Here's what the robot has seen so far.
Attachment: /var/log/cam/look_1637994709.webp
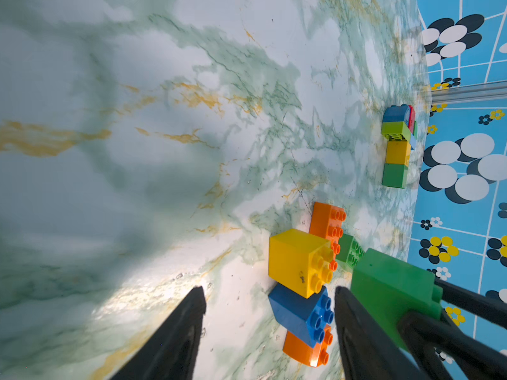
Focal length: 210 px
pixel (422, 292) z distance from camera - 11.1 centimeters.
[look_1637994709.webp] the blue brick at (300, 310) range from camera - 16.8 centimeters.
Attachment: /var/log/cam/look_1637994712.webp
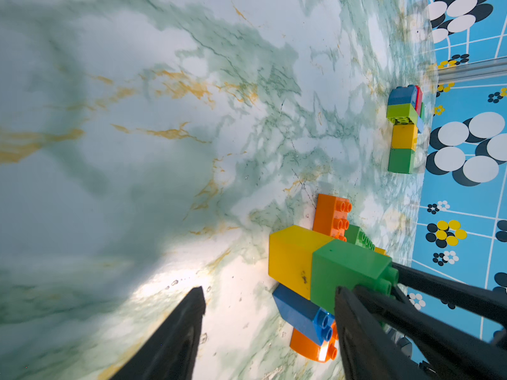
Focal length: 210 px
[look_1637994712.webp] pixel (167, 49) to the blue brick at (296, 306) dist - 17.4 centimeters.
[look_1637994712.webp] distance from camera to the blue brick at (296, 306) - 16.4 centimeters.
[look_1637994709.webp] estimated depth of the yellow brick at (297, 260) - 15.8 centimeters.
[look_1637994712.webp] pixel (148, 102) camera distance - 9.7 centimeters.
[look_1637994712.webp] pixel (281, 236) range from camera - 16.3 centimeters.
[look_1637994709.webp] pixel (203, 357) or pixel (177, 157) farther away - Pixel (203, 357).
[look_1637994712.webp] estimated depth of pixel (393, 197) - 40.6 centimeters.
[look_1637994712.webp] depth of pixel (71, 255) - 8.8 centimeters.
